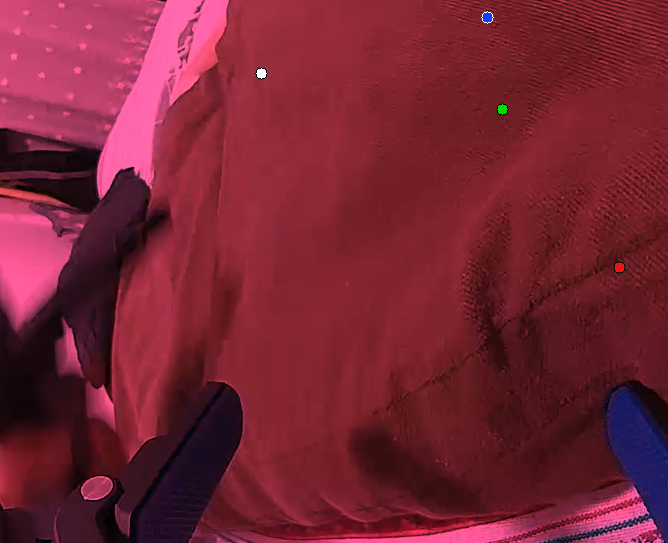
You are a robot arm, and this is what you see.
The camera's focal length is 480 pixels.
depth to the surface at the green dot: 130 mm
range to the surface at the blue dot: 130 mm
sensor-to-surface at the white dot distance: 262 mm
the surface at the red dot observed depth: 96 mm
